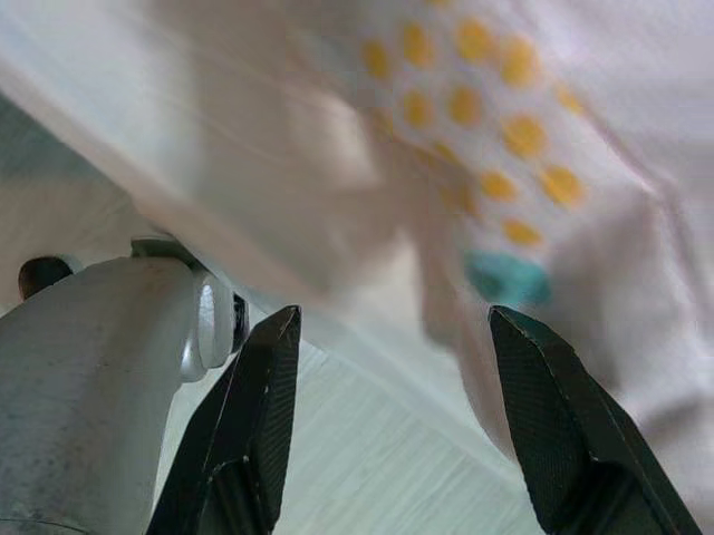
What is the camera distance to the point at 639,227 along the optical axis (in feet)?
0.305

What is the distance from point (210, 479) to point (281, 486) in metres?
0.025

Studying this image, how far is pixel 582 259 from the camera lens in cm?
9.9

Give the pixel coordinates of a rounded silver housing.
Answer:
(102, 380)

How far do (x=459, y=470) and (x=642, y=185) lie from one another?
2.354ft

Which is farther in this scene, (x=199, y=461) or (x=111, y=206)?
(x=111, y=206)

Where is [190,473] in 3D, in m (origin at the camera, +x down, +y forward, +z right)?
(0.032, 0.065, -0.025)

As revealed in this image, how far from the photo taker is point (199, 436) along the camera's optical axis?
0.234 ft

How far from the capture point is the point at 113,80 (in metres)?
0.173

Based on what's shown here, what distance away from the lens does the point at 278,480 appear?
0.083 m

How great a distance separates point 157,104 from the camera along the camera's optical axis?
0.173 m

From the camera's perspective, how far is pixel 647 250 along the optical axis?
0.093 m

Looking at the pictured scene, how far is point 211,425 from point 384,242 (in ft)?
0.385

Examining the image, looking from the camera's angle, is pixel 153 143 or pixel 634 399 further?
pixel 153 143

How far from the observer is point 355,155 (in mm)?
167

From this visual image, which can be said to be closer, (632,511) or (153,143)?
(632,511)

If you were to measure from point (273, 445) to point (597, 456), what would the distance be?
0.176 ft

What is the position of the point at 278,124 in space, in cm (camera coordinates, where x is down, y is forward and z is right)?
(-5.2, 17.0, -3.0)
